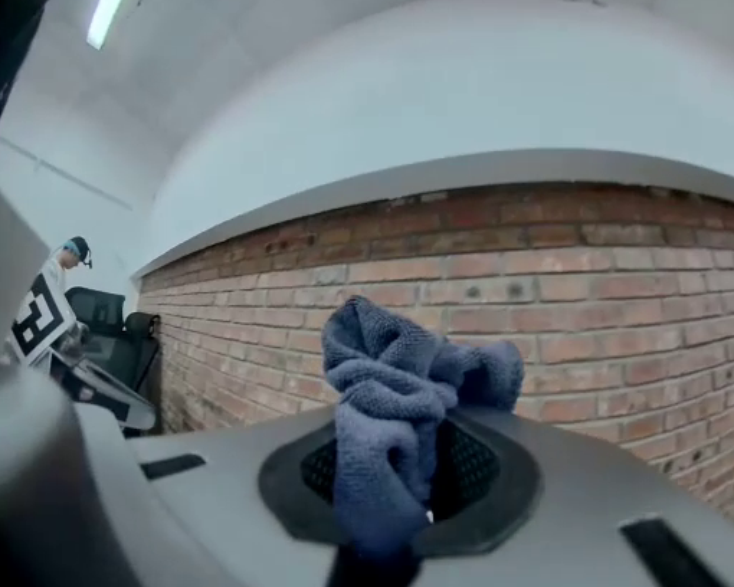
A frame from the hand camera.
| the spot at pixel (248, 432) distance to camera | 6.5 cm. |
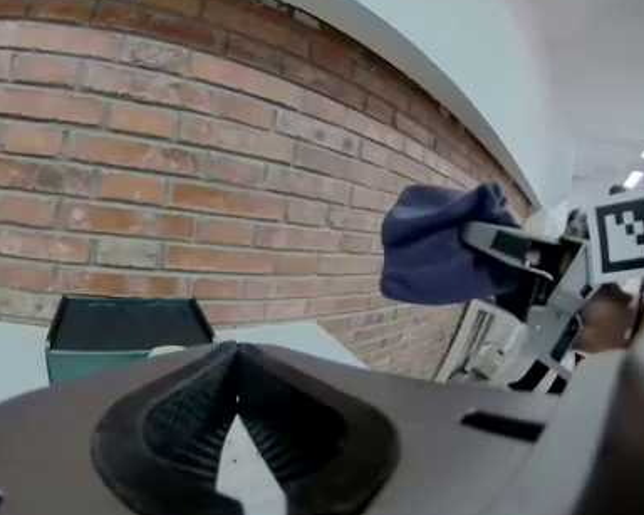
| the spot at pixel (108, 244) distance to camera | 32.3 cm. |
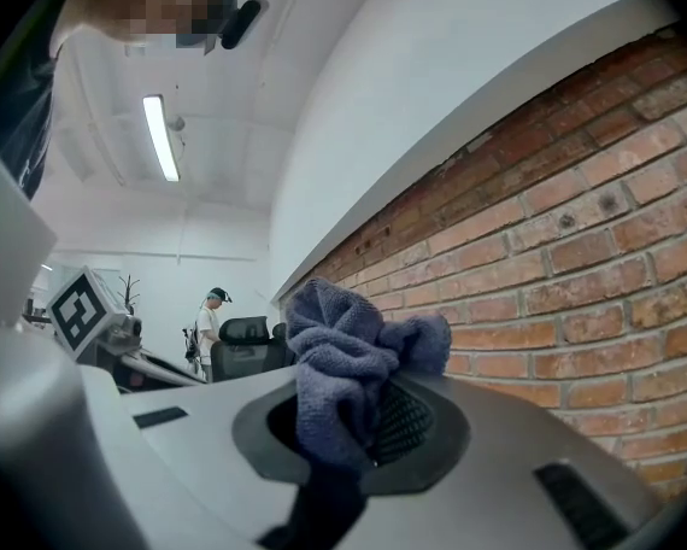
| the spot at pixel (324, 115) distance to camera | 81.2 cm. |
